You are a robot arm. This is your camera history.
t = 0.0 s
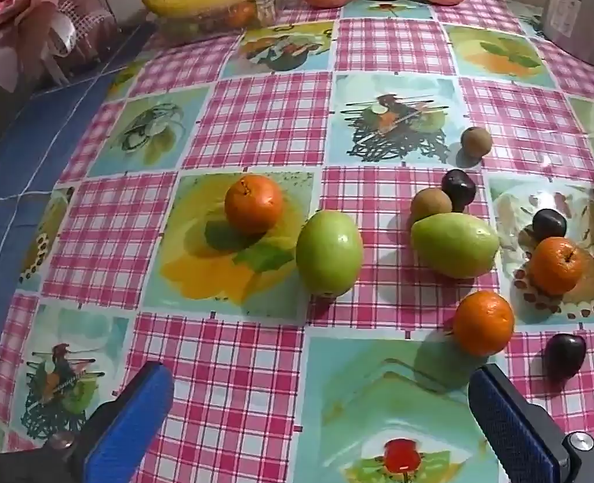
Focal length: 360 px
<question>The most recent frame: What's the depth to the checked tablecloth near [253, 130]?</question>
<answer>The depth of the checked tablecloth near [253, 130] is 0.294 m.</answer>
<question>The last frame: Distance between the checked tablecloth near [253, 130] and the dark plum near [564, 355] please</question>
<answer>As the crow flies, the checked tablecloth near [253, 130] to the dark plum near [564, 355] is 0.283 m.</answer>
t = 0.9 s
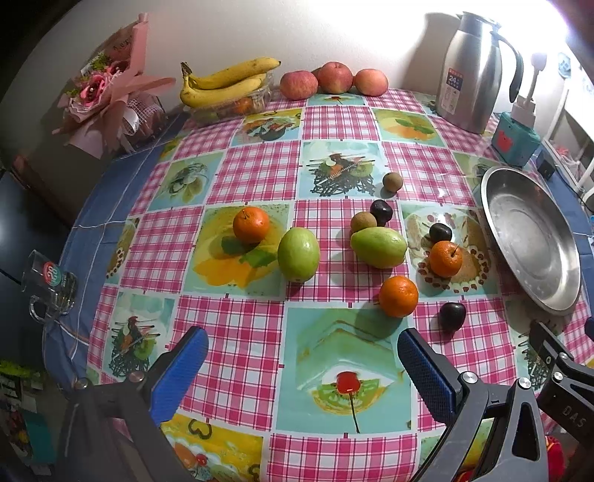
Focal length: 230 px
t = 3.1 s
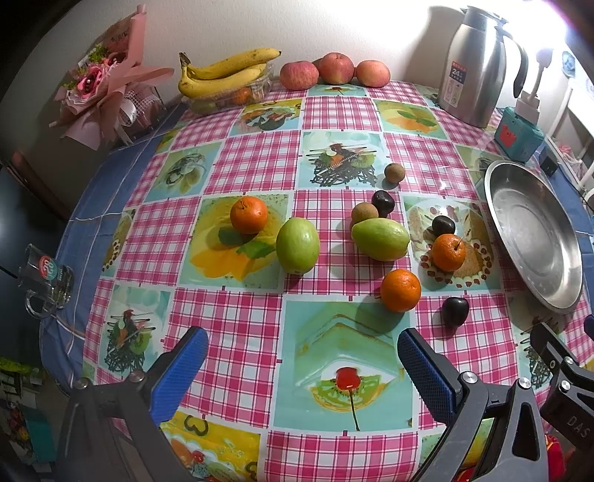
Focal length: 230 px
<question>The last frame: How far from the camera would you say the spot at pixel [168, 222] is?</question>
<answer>Seen from the camera, the spot at pixel [168, 222] lies at a depth of 0.259 m.</answer>
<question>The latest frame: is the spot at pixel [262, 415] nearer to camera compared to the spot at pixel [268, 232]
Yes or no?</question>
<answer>yes</answer>
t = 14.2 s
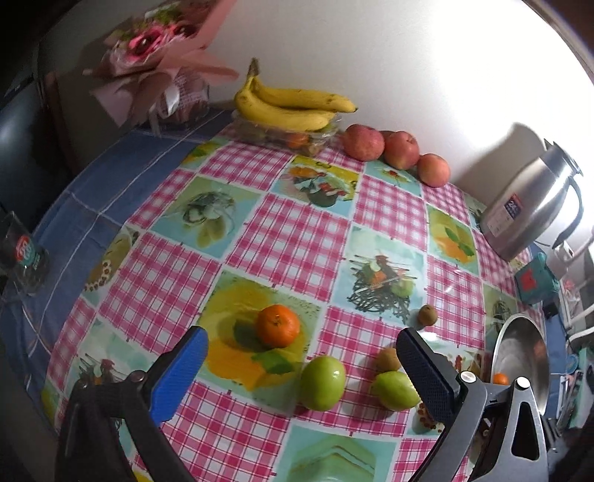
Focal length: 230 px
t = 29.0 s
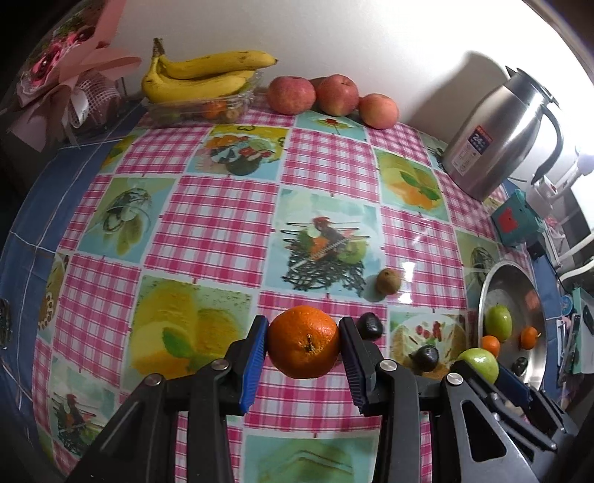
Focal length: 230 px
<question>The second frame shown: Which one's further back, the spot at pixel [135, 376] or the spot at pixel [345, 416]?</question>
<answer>Between the spot at pixel [345, 416] and the spot at pixel [135, 376], the one that lies farther from the camera is the spot at pixel [345, 416].</answer>
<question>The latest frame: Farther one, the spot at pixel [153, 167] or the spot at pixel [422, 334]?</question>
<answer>From the camera's viewpoint, the farther of the spot at pixel [153, 167] and the spot at pixel [422, 334] is the spot at pixel [153, 167].</answer>
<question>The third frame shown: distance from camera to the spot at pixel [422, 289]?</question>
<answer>The distance from the camera to the spot at pixel [422, 289] comes out to 0.190 m.</answer>
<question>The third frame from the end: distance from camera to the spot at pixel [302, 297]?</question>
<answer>The z-distance from the camera to the spot at pixel [302, 297] is 0.201 m.</answer>
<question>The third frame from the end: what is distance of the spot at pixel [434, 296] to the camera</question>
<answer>As far as I can tell, the spot at pixel [434, 296] is 0.186 m from the camera.</answer>
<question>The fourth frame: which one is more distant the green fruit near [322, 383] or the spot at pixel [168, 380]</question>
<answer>Comparing the green fruit near [322, 383] with the spot at pixel [168, 380], the object at greater depth is the green fruit near [322, 383].</answer>
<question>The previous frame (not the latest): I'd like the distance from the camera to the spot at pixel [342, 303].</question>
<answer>The camera is separated from the spot at pixel [342, 303] by 0.236 m.</answer>
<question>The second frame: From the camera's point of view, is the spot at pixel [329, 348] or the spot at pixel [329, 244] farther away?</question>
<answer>Of the spot at pixel [329, 244] and the spot at pixel [329, 348], the one farther from the camera is the spot at pixel [329, 244].</answer>
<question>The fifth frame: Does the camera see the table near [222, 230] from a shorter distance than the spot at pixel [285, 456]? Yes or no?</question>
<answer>no</answer>
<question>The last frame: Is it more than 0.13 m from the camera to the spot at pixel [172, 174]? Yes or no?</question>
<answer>yes</answer>
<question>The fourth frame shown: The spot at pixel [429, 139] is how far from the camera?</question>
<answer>The camera sees the spot at pixel [429, 139] at a depth of 0.366 m.</answer>
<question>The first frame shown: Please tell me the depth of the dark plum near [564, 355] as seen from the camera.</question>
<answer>Along the camera's viewing axis, the dark plum near [564, 355] is 0.151 m out.</answer>
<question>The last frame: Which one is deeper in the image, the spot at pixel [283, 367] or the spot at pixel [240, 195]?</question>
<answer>Comparing the spot at pixel [283, 367] and the spot at pixel [240, 195], the more distant object is the spot at pixel [240, 195].</answer>
